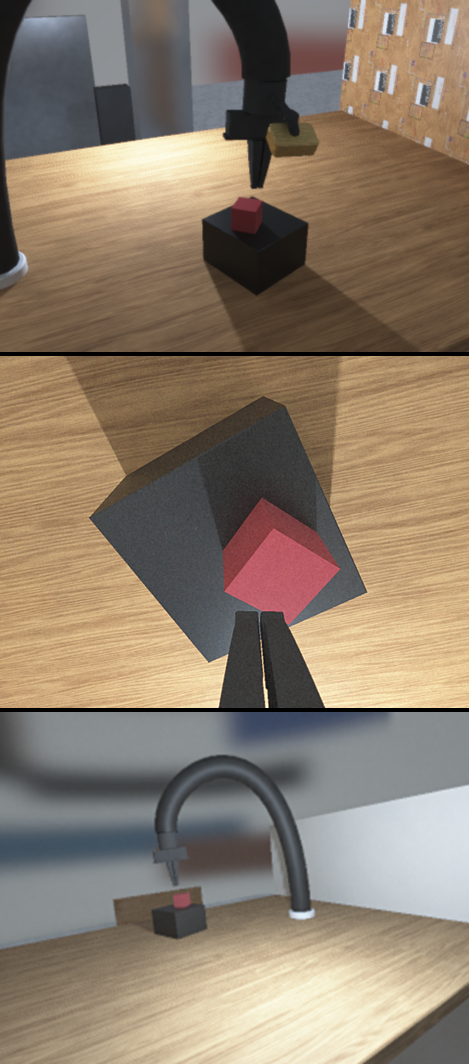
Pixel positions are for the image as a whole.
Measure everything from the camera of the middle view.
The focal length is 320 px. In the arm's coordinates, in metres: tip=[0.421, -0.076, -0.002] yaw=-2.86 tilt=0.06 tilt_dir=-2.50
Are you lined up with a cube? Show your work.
Cube: at (276, 562)
Where the gripper would land: (251, 578)
Error right in the picture ≈ 0.011 m
Error up in the picture ≈ 0.009 m
Picture right, in the arm's axes = (cos(yaw), sin(yaw)) = (cos(-2.86), sin(-2.86)) = (-0.961, -0.278)
Picture up, in the arm's axes = (-sin(yaw), cos(yaw)) = (0.278, -0.961)
Move = error right × picture right + error up × picture up = 0.011 × (-0.961, -0.278) + 0.009 × (0.278, -0.961) = (-0.008, -0.012) m
New position = tip + move = (0.421, -0.076) + (-0.008, -0.012) = (0.413, -0.088) m
Length of the move = √((-0.008)² + (-0.012)²) = 0.014 m
Lined up (within 0.02 m)? 0.014 < 0.02, so yes
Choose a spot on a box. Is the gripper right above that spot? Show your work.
Box: at (207, 509)
Where the gripper would land: (251, 578)
Error right in the picture ≈ -0.021 m
Error up in the picture ≈ 0.020 m
Picture right, in the arm's axes = (cos(yaw), sin(yaw)) = (cos(-2.86), sin(-2.86)) = (-0.961, -0.278)
Picture up, in the arm's axes = (-sin(yaw), cos(yaw)) = (0.278, -0.961)
Move = error right × picture right + error up × picture up = -0.021 × (-0.961, -0.278) + 0.020 × (0.278, -0.961) = (0.026, -0.013) m
New position = tip + move = (0.421, -0.076) + (0.026, -0.013) = (0.447, -0.089) m
Length of the move = √(0.026² + (-0.013)²) = 0.029 m
Lined up (within 0.02 m)? 0.029 ≥ 0.02, so no
